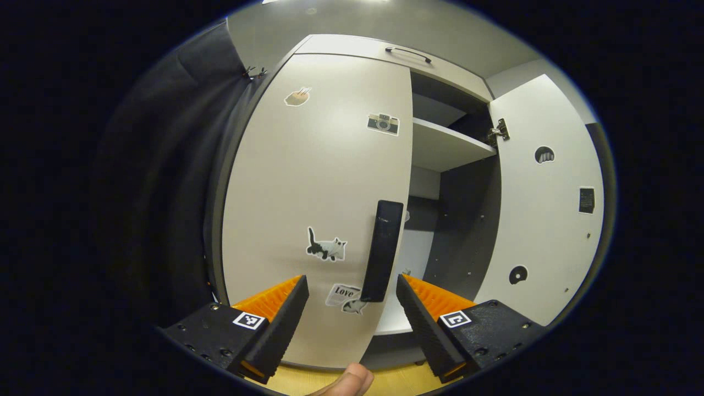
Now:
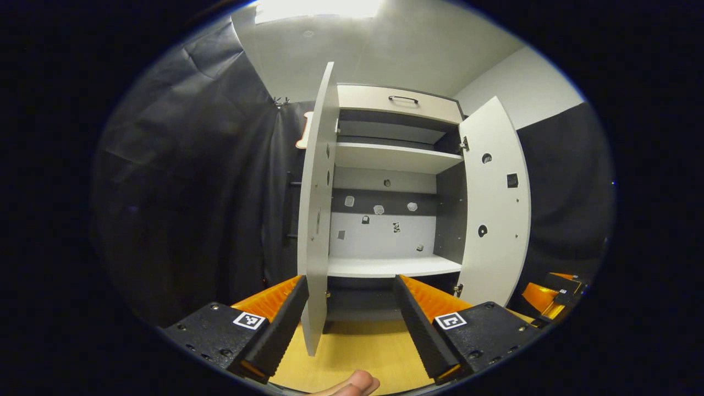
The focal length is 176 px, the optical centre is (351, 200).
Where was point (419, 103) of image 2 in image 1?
[432, 63]
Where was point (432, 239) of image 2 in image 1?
[423, 263]
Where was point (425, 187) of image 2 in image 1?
[422, 188]
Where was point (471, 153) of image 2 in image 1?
[512, 144]
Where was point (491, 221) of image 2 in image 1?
[537, 262]
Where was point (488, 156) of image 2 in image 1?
[547, 152]
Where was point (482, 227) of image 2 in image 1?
[518, 270]
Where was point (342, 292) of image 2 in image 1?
hidden
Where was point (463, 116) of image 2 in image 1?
[492, 95]
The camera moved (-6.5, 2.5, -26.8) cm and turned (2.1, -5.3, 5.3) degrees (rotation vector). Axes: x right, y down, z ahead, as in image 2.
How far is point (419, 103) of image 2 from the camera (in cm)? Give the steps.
Same point in image 1: (432, 63)
Lens distortion: too large to triangulate
Depth by eye ≈ 52.4 cm
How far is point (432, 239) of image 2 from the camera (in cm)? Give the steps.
Same point in image 1: (423, 263)
Lens distortion: too large to triangulate
Depth by eye ≈ 77.5 cm
